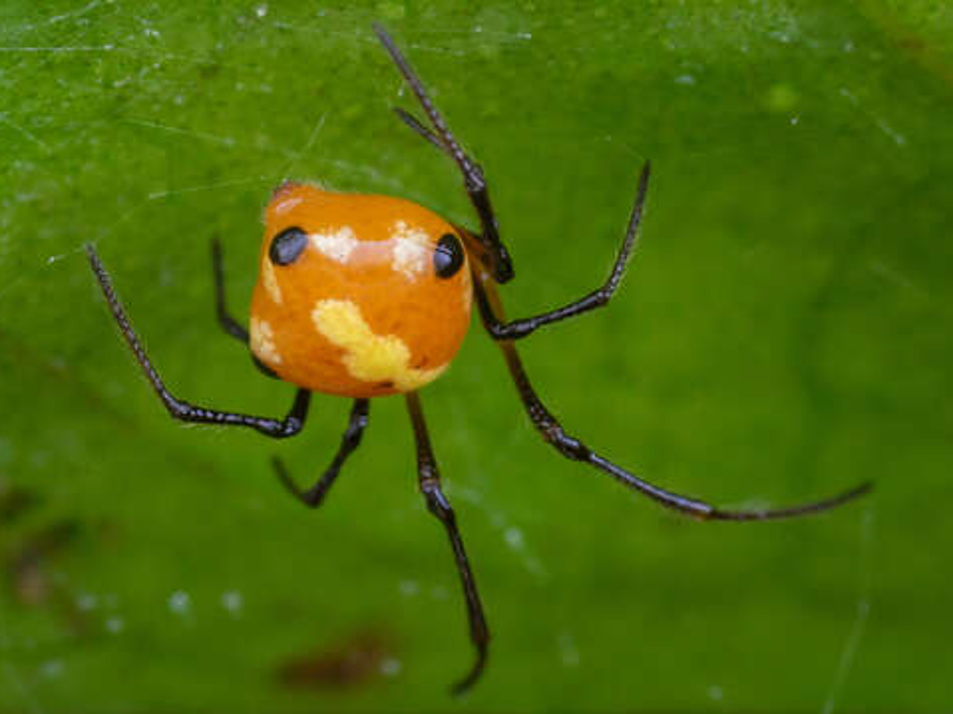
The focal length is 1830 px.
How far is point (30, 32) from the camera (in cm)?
3.1
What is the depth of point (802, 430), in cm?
3.9
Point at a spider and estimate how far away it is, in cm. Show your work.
Location: (398, 329)
Edges: (88, 251), (828, 508)
Span in the image = √((828 − 88)² + (508 − 251)²) = 783 px
Physical span ≈ 1.4 cm
Depth = focal length × physical span ÷ span in the image = 1830 × 1.4 ÷ 783 = 3.3 cm
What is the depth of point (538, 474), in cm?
4.0
